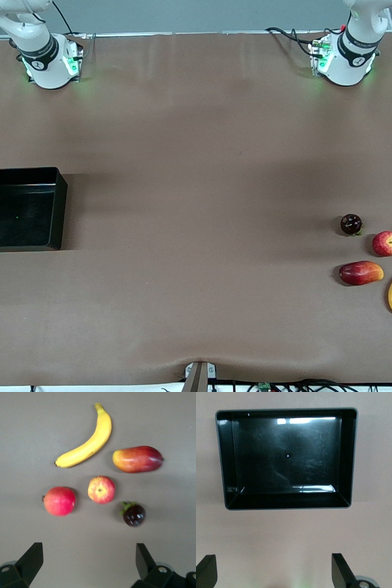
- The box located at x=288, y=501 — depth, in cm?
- 54.5 cm
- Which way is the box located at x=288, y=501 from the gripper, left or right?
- right
